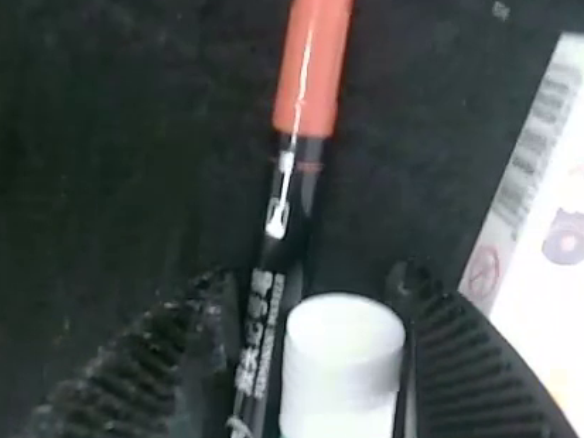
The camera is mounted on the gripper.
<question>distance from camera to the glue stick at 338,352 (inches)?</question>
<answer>4.1 in, roughly.</answer>
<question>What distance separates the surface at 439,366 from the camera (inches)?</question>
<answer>Looks like 3.9 in.</answer>
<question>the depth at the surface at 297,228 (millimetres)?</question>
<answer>Approximately 112 mm.</answer>
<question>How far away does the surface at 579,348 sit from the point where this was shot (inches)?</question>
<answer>4.6 in.</answer>
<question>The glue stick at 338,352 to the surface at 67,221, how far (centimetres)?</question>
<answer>It's about 5.4 cm.</answer>
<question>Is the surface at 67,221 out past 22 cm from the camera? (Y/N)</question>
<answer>N</answer>
